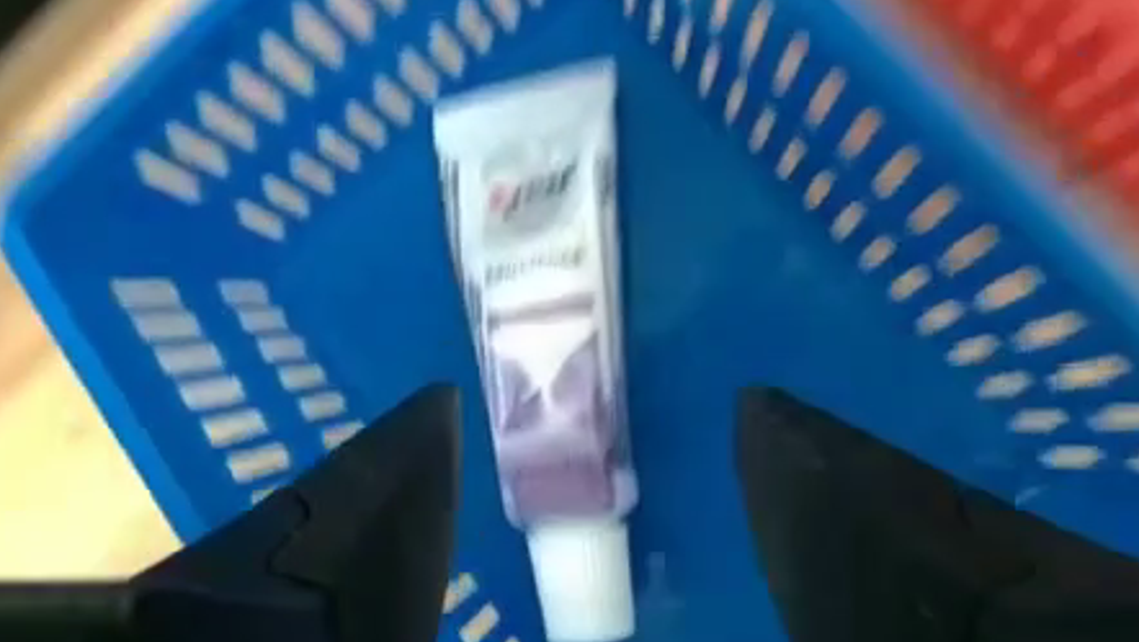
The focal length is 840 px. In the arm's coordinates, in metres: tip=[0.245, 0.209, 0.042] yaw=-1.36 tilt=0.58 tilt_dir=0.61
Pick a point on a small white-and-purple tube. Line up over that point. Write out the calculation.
Small white-and-purple tube: pixel (542, 349)
Spot straight below the gripper: (632, 427)
Offset right in the image ≈ -0.013 m
Offset up in the image ≈ 0.012 m
Image right, in the arm's axes = (cos(yaw), sin(yaw)) = (cos(-1.36), sin(-1.36)) = (0.209, -0.978)
Image up, in the arm's axes = (-sin(yaw), cos(yaw)) = (0.978, 0.209)
Move = offset right * image right + offset up * image up = -0.013 * (0.209, -0.978) + 0.012 * (0.978, 0.209) = (0.009, 0.015) m
Goal = tip + move = (0.245, 0.209) + (0.009, 0.015) = (0.254, 0.224) m
Distance to move = sqrt(0.009^2 + 0.015^2) = 0.017 m
Already lined up (within 0.02 m)? 0.017 < 0.02, so yes
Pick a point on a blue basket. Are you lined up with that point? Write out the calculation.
Blue basket: pixel (908, 349)
Spot straight below the gripper: (632, 427)
Offset right in the image ≈ 0.046 m
Offset up in the image ≈ 0.013 m
Image right, in the arm's axes = (cos(yaw), sin(yaw)) = (cos(-1.36), sin(-1.36)) = (0.209, -0.978)
Image up, in the arm's axes = (-sin(yaw), cos(yaw)) = (0.978, 0.209)
Move = offset right * image right + offset up * image up = 0.046 * (0.209, -0.978) + 0.013 * (0.978, 0.209) = (0.022, -0.042) m
Goal = tip + move = (0.245, 0.209) + (0.022, -0.042) = (0.267, 0.167) m
Distance to move = sqrt(0.022^2 + (-0.042)^2) = 0.047 m
Lined up (within 0.02 m)? 0.047 >= 0.02, so no
